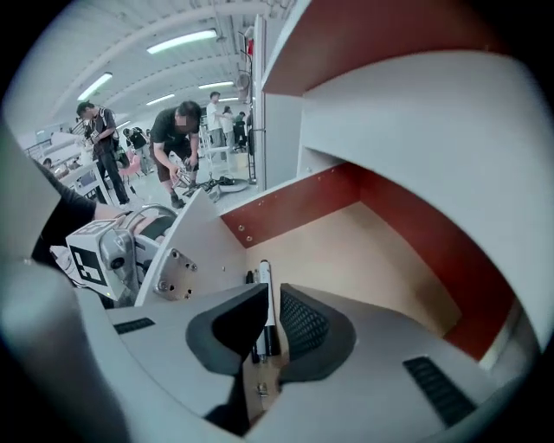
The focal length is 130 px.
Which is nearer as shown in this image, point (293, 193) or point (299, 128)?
point (293, 193)

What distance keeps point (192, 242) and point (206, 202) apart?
0.261ft

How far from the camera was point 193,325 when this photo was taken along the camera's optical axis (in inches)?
1.67

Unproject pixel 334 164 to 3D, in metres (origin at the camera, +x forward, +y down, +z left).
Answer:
(0.202, -0.093, -0.101)

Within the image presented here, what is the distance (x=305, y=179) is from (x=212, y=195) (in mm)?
1385

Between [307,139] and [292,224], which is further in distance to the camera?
[292,224]

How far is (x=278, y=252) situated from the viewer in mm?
235

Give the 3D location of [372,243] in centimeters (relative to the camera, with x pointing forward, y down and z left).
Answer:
(18.4, 3.9, -15.9)

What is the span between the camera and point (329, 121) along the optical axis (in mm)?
128

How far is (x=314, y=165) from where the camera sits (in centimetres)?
20.7

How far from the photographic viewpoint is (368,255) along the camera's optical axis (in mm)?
174

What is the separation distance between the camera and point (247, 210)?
220 millimetres

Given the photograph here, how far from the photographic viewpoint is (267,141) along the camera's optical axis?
33.46 inches

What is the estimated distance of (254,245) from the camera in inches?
10.33

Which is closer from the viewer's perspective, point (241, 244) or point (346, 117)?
point (346, 117)

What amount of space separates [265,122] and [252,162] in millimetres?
1260

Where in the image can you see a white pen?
[267,303]

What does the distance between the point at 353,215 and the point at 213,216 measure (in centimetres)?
25.2
